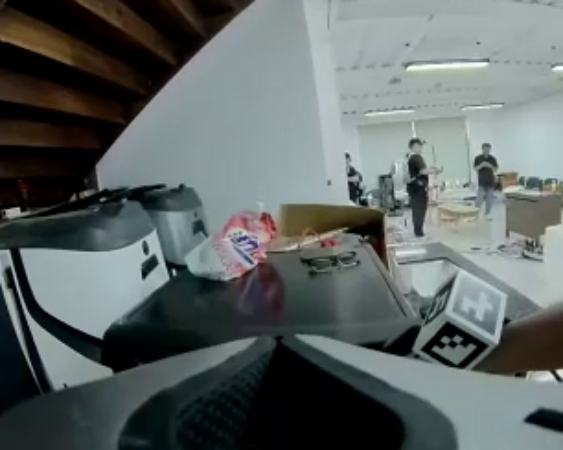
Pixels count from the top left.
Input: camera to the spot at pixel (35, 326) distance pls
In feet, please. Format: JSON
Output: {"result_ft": 2.0}
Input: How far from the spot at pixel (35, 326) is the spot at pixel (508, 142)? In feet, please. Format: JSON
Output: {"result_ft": 21.4}
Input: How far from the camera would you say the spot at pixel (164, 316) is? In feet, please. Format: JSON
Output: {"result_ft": 1.8}
